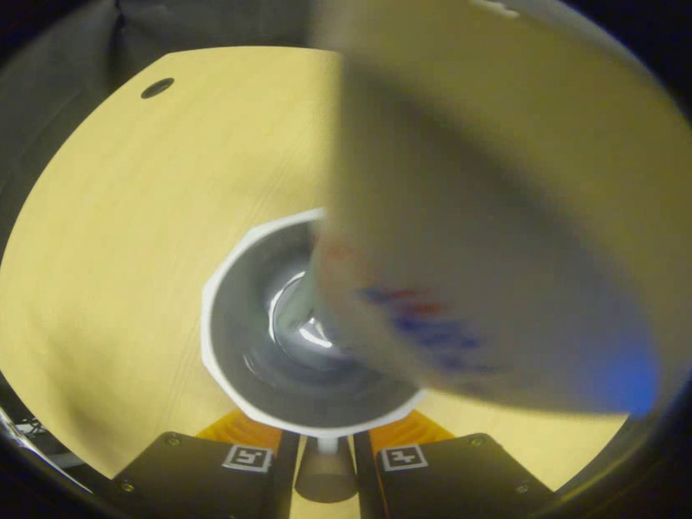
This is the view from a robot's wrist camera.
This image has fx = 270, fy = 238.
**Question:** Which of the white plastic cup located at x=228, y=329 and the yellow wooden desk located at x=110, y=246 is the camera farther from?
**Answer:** The yellow wooden desk.

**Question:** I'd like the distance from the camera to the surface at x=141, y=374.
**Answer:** ~0.151 metres.

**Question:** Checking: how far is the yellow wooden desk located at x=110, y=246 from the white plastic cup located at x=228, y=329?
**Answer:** ~0.201 metres.

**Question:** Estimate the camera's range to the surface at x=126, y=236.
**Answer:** ~0.176 metres.

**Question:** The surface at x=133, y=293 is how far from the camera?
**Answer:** ~0.166 metres.

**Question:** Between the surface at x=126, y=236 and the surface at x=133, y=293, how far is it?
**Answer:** ~0.059 metres.

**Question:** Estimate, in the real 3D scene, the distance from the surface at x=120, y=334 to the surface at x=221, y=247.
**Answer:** ~0.128 metres.

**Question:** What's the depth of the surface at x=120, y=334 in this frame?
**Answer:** ~0.156 metres.

